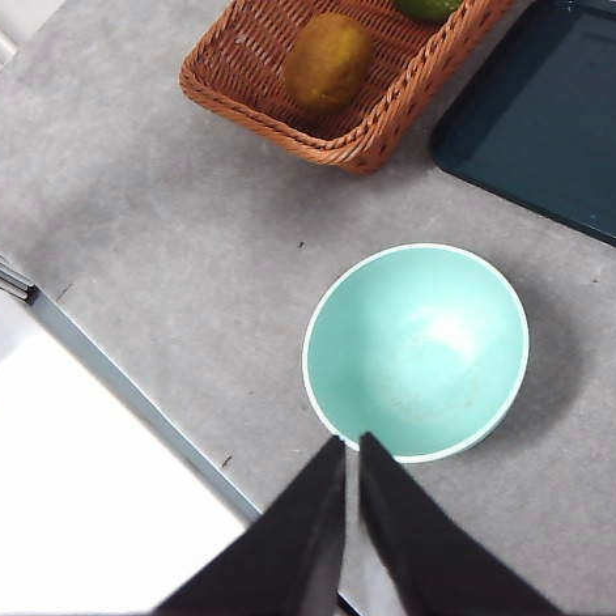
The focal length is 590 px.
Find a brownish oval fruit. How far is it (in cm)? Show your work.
Location: (327, 60)
Opposite edges: (291, 46), (363, 82)
Size in the image = sqrt((363 - 291)**2 + (82 - 46)**2) = 80 px
Physical size ~ 5.9 cm
Depth = focal length * physical size / size in the image = 590 * 5.9 / 80 = 43.5 cm
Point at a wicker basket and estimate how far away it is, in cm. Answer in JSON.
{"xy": [365, 124], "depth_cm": 36.4}
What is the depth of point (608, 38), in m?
0.400
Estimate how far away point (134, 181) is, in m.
0.513
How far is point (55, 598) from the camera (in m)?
0.374
